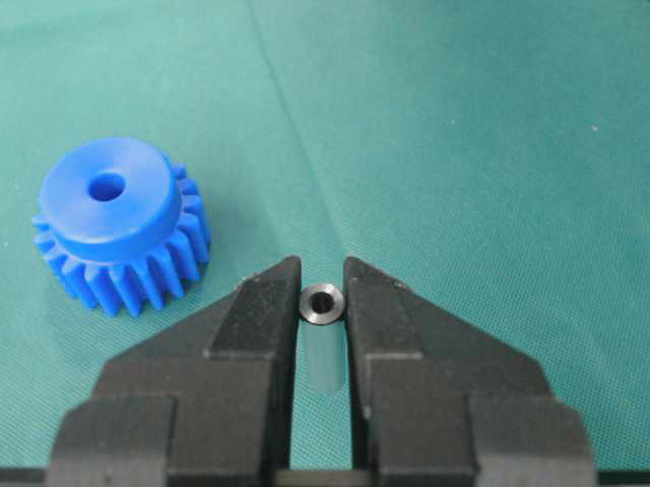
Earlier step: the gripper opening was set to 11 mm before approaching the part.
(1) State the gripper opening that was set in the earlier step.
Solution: 11 mm
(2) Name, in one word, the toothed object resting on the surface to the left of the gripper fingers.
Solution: Gear
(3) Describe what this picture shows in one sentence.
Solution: Two dark gripper fingers are around a small metallic cylinder with a hole in its end, with a blue plastic gear to the left on a green surface.
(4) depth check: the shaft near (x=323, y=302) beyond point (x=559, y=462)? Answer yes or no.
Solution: yes
